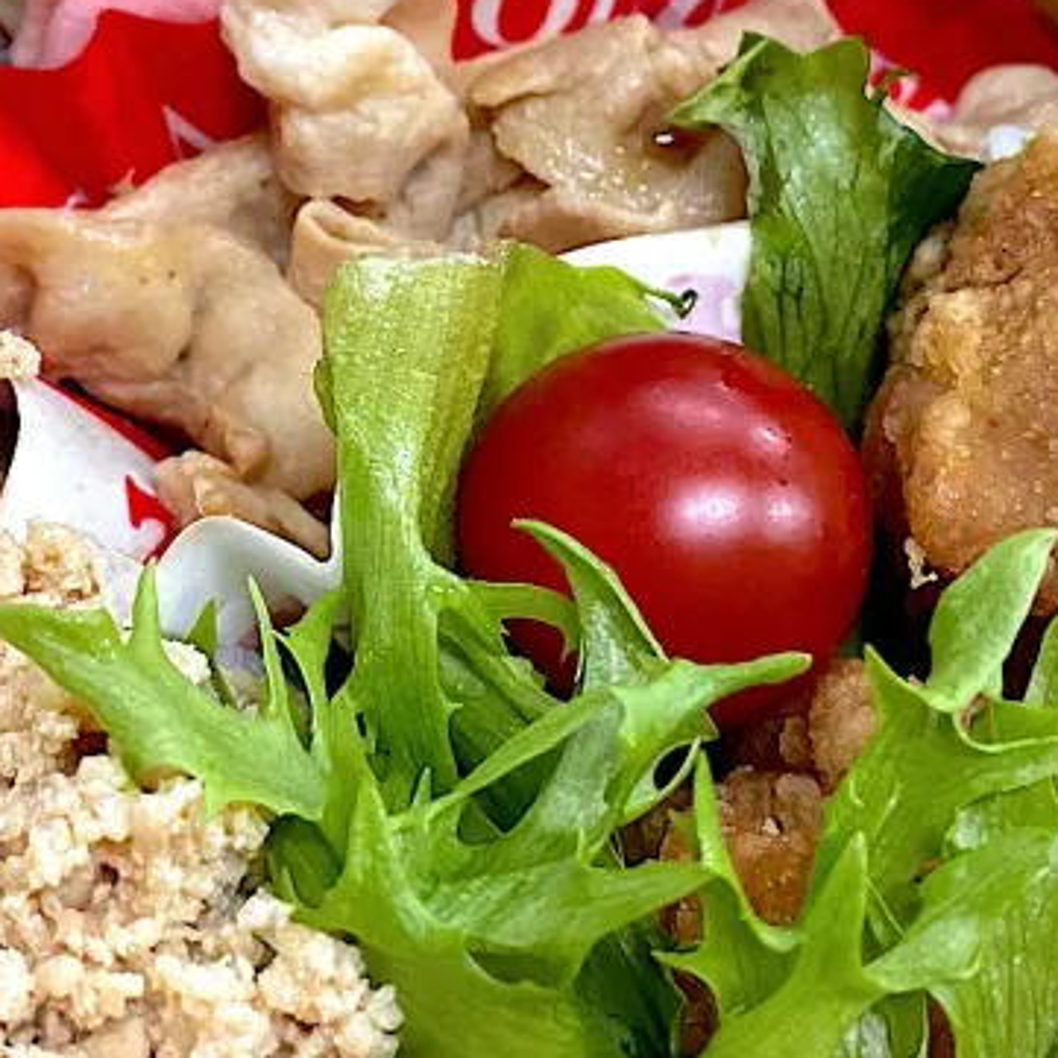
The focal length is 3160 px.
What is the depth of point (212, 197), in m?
0.243
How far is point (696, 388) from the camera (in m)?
0.209
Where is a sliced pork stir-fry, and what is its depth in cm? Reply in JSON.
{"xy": [156, 306], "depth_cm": 23.4}
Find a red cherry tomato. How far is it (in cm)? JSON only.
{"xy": [678, 502], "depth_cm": 20.4}
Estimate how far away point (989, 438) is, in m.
0.212
